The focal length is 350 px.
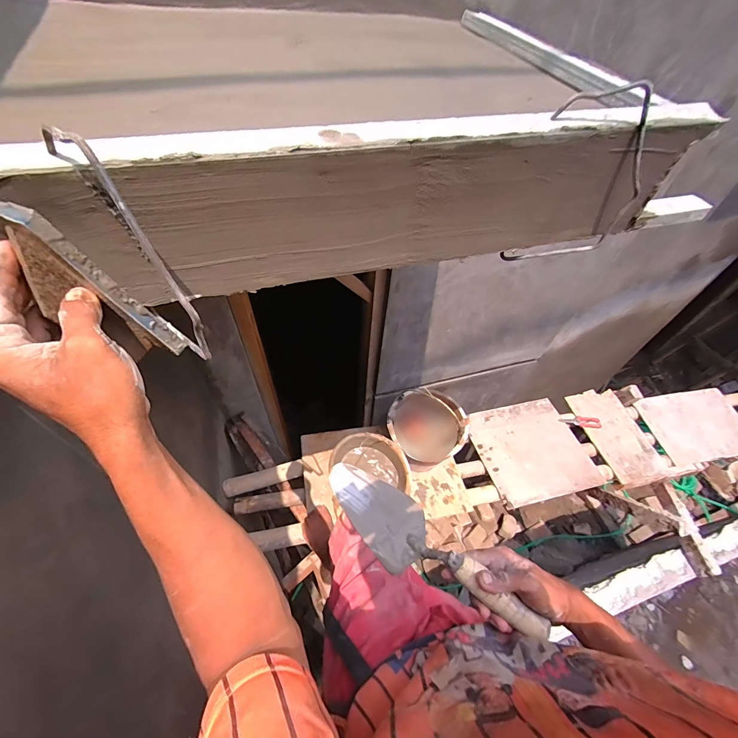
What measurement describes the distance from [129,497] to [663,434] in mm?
1979

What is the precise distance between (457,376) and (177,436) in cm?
129.9

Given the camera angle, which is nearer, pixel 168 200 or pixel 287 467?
pixel 168 200

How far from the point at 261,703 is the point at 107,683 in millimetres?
343

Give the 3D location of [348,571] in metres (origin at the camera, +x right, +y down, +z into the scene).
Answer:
(-0.037, 0.364, 0.630)

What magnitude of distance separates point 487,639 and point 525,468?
1.062 m

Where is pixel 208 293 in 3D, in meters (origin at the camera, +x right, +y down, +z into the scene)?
(-0.159, -0.074, 0.347)

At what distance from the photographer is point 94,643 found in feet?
1.363

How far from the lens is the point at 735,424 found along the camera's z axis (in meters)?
1.630

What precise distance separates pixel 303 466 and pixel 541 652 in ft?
3.379

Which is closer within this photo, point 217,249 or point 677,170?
point 217,249

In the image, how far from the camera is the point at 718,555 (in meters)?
1.394

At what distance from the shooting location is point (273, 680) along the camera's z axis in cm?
24.5

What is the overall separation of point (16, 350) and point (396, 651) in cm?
54.0

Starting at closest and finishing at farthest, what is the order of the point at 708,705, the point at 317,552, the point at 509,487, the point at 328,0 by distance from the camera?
1. the point at 708,705
2. the point at 328,0
3. the point at 317,552
4. the point at 509,487

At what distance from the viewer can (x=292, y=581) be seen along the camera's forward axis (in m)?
1.195

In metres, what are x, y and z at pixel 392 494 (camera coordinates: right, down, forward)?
(0.031, 0.166, 0.465)

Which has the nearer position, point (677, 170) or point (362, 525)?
point (362, 525)

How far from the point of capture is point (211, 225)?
0.988 ft

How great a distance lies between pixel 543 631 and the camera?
0.393 metres

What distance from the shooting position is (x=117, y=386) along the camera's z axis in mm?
229

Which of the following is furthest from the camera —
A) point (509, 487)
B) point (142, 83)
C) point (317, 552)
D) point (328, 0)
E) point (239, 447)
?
point (239, 447)

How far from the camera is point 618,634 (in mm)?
367
